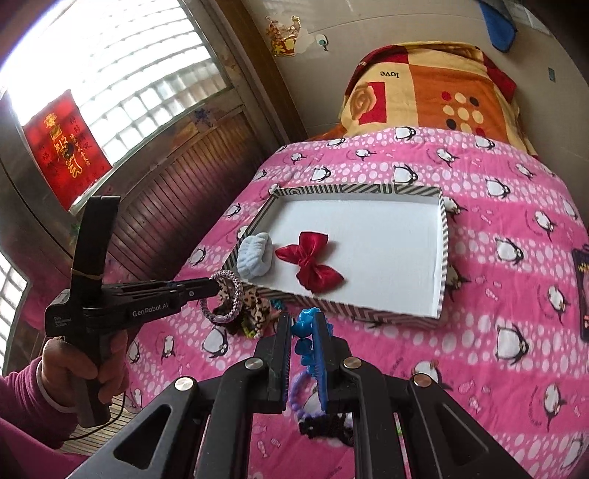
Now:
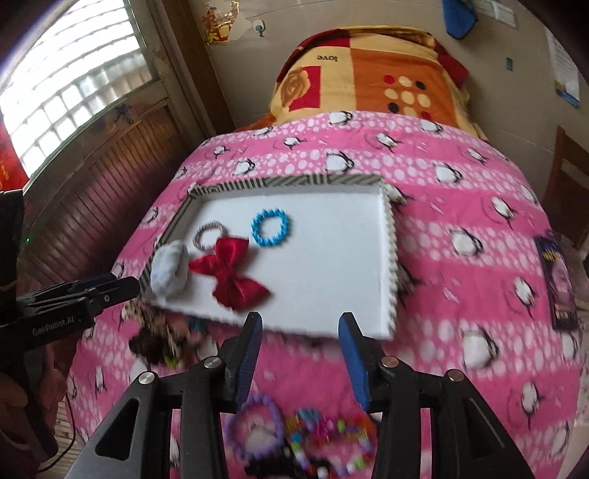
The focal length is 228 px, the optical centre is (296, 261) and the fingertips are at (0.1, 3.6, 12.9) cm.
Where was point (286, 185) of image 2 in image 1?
[360, 192]
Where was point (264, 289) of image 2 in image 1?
[340, 276]
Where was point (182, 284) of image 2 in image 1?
[266, 268]
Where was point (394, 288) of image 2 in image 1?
[444, 281]
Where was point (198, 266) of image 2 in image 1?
[283, 254]
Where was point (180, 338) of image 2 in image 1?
[265, 310]
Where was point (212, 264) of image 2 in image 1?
[295, 252]
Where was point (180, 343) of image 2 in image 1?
[265, 313]
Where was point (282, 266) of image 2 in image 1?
[354, 259]
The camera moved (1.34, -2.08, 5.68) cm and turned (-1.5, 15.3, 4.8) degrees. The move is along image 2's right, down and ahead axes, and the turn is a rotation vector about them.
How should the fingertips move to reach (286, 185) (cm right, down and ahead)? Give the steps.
Same point in image 1: (360, 192)
Lens distortion: small
With the camera's turn undone = (360, 192) rotated by (1.5, -15.3, -4.8) degrees = (292, 185)
Shift in x = 292 − 286 = 6 px, too small to triangulate
Depth ≈ 34.1 cm
Right of the camera ≈ -1.5 cm
Down from the camera ≈ -11.9 cm
From the fingertips = (right, down, depth) − fingertips = (-1.5, -11.9, 34.1) − (0.1, 3.6, 12.9) = (-1.6, -15.5, 21.2) cm
Would closing now pinch that exact spot? no
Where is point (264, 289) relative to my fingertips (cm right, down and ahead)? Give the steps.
Same point in image 1: (340, 276)
Lens distortion: small
With the camera's turn undone = (340, 276) rotated by (1.5, -15.3, -4.8) degrees = (279, 269)
Shift in y = 269 − 289 = -20 px
Pixels from centre = 269 − 261 = 8 px
Depth = (focal length × move down − pixels from centre × move ahead) ÷ shift = (228 × (-2.08) − 8 × 5.68) ÷ (-20) = (-474.24 − 45.44) ÷ (-20) = -519.68 ÷ (-20) = 26.0 cm
Right of the camera = (x − centre x) × depth ÷ focal length = (264 − 296) × 26.0 ÷ 228 = -3.6 cm
Down from the camera = (y − centre y) × depth ÷ focal length = (289 − 261) × 26.0 ÷ 228 = 3.2 cm
From the fingertips = (right, down, depth) − fingertips = (-3.6, 3.2, 26.0) − (0.1, 3.6, 12.9) = (-3.7, -0.4, 13.1) cm
Would closing now pinch that exact spot? no
